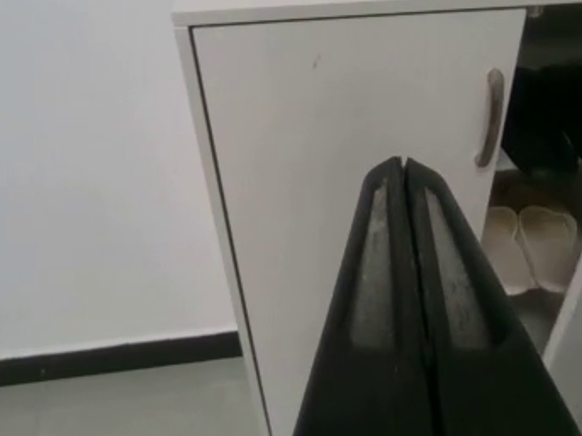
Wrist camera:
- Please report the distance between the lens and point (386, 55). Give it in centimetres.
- 30.8 centimeters
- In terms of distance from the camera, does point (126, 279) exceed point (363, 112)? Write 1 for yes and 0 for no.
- 1
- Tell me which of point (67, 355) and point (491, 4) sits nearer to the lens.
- Point (491, 4)
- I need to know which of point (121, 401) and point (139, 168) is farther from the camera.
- Point (121, 401)
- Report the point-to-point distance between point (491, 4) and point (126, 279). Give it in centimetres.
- 55.6 centimeters
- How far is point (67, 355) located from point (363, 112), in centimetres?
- 62.1 centimeters
